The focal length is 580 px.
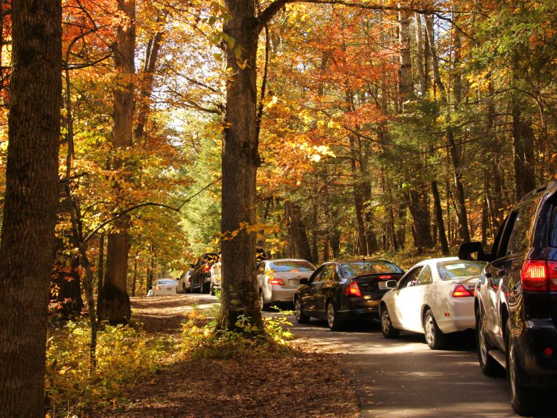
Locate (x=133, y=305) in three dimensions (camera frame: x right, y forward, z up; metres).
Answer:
(-7.43, 29.54, -4.94)

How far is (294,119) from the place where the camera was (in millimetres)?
20279

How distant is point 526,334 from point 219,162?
29.6 m

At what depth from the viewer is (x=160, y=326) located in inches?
729

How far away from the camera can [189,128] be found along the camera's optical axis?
24754mm

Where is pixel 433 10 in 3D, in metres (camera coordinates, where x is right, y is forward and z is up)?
(2.94, 10.89, 3.76)

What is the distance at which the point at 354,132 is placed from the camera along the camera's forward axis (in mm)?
25608

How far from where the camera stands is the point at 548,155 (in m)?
16.3

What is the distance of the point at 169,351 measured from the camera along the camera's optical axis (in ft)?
39.0

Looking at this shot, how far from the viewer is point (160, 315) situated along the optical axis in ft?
74.5

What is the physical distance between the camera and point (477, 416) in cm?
581

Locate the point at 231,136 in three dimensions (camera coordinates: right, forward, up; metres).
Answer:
(-0.92, 11.22, 1.42)

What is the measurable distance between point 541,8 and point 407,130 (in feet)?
30.2

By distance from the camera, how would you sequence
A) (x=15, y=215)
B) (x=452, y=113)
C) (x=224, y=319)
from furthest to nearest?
(x=452, y=113)
(x=224, y=319)
(x=15, y=215)

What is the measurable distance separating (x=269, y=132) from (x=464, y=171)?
314 inches

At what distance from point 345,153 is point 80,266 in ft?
57.7

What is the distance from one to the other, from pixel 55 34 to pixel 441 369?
6.66 m

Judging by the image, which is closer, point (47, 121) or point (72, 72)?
point (47, 121)

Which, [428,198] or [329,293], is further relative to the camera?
[428,198]

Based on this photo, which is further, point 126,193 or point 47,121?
point 126,193

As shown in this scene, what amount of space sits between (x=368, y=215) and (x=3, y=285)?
101 feet

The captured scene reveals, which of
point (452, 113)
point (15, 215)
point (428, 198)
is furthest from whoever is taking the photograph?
point (428, 198)

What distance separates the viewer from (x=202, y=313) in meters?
15.9
